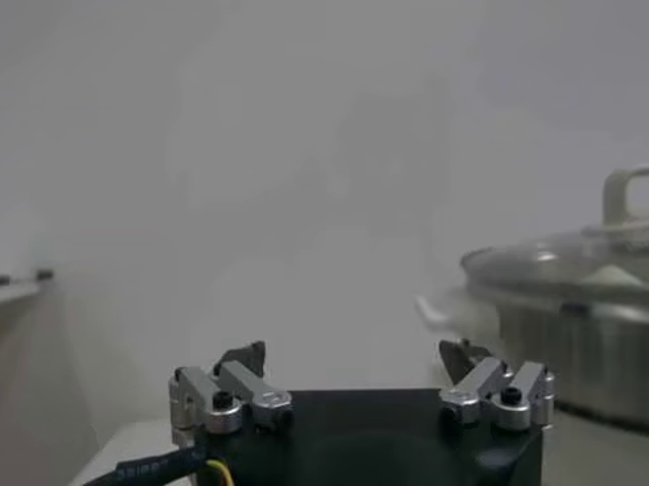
Kindly provide the distance between the spot at pixel x=118, y=156 and the spot at pixel x=591, y=350. [millimetres] Roughly is fine. 593
Looking at this photo, what's the depth of the spot at pixel x=362, y=90, in millimetres? Roughly is fine. 591
In terms of distance from the camera, by what margin does the spot at pixel x=85, y=104 exceed the spot at pixel x=603, y=406, in millimetres? Roughly is fine. 381
Need the farther of the spot at pixel x=591, y=350 and the spot at pixel x=432, y=57 from the camera. spot at pixel x=432, y=57
From where this photo was taken, how far away is the spot at pixel x=118, y=156, in millimetres? Roughly is fine. 598
I need the actual distance from the spot at pixel x=644, y=71 to the spot at pixel x=362, y=90, not the on-screen one. [millimetres] Roughly is fine. 391
Determine whether the spot at pixel x=644, y=71 is located at a distance greater than 270 mm from the camera. Yes.
